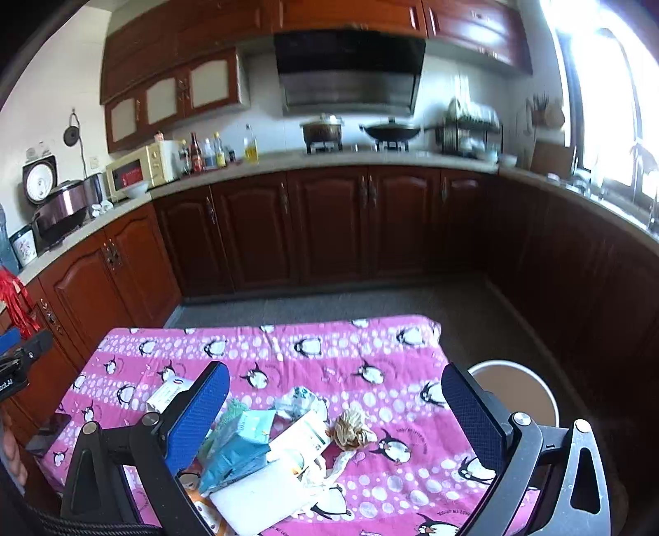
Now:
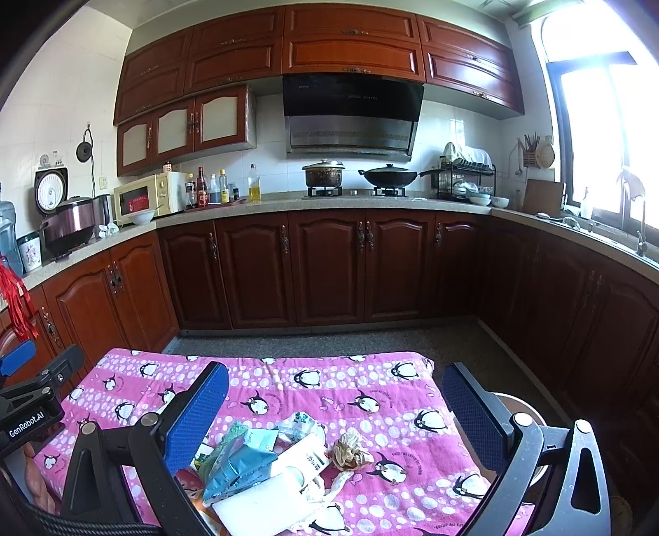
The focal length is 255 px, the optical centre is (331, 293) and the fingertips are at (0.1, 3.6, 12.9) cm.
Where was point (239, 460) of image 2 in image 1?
[231, 451]
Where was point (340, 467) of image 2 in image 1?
[341, 446]
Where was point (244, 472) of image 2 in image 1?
[237, 464]
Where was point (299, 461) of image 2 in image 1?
[298, 443]
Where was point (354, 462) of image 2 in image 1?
[357, 442]
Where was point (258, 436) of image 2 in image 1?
[253, 419]
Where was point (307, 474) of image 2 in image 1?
[307, 456]
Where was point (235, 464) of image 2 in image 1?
[228, 455]
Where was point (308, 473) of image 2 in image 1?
[308, 454]
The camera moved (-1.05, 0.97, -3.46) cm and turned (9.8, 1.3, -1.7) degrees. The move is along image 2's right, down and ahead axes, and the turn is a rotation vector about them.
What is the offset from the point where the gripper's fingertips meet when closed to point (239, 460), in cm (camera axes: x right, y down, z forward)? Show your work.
Match in image 1: (231, 451)
Lens distortion: significant, but it mostly cancels in the depth
Without the rotation = (231, 451) rotated by (-9.8, -1.3, 1.7) degrees = (204, 518)
Disparity in y = 518 - 460 = 58 px
Pixels from centre = 518 - 293 = 225 px
Depth = (focal length * move down - pixels from centre * move ahead) / disparity = (255 * 0.97 - 225 * (-3.46)) / 58 = (247.35 - (-778.5)) / 58 = 1025.85 / 58 = 17.7 cm
Right of the camera ~ -8.1 cm
Down from the camera ~ 14.7 cm
From the fingertips = (right, down, depth) - fingertips = (-8.1, 14.7, 17.7) - (0.1, 3.6, 12.9) = (-8.2, 11.1, 4.8) cm
Would the fingertips close on that exact spot? no
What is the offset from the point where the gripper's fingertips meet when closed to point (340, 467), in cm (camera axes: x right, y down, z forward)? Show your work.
Match in image 1: (341, 446)
Lens distortion: too large to triangulate
Depth by eye ~ 27.6 cm
Right of the camera ~ 1.1 cm
Down from the camera ~ 22.6 cm
From the fingertips = (right, down, depth) - fingertips = (1.1, 22.6, 27.6) - (0.1, 3.6, 12.9) = (1.0, 19.0, 14.7) cm
Would the fingertips close on that exact spot? no
